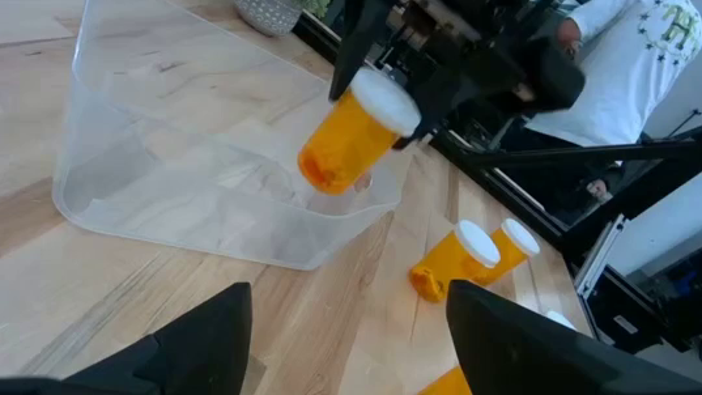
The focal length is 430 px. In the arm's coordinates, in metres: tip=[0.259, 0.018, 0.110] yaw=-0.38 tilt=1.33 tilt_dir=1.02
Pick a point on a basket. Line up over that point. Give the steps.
Basket: pixel (174, 183)
Where the gripper would land: below the picture
Error right in the picture ≈ -0.050 m
Error up in the picture ≈ 0.105 m
Picture right, in the arm's axes = (cos(yaw), sin(yaw)) = (cos(-0.38), sin(-0.38)) = (0.929, -0.371)
Picture up, in the arm's axes = (-sin(yaw), cos(yaw)) = (0.371, 0.929)
Move = error right × picture right + error up × picture up = -0.050 × (0.929, -0.371) + 0.105 × (0.371, 0.929) = (-0.007, 0.116) m
Target = tip + move = (0.259, 0.018) + (-0.007, 0.116) = (0.252, 0.134) m
Length of the move = √((-0.007)² + 0.116²) = 0.116 m
Lined up before moving (within 0.02 m)? 0.116 ≥ 0.02, so no
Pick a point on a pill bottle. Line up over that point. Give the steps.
Pill bottle: pixel (354, 135)
Where the gripper would land: below the picture
Error right in the picture ≈ 0.021 m
Error up in the picture ≈ 0.140 m
Picture right, in the arm's axes = (cos(yaw), sin(yaw)) = (cos(-0.38), sin(-0.38)) = (0.929, -0.371)
Picture up, in the arm's axes = (-sin(yaw), cos(yaw)) = (0.371, 0.929)
Move = error right × picture right + error up × picture up = 0.021 × (0.929, -0.371) + 0.140 × (0.371, 0.929) = (0.071, 0.122) m
Target = tip + move = (0.259, 0.018) + (0.071, 0.122) = (0.330, 0.140) m
Length of the move = √(0.071² + 0.122²) = 0.141 m
Lined up before moving (within 0.02 m)? 0.141 ≥ 0.02, so no
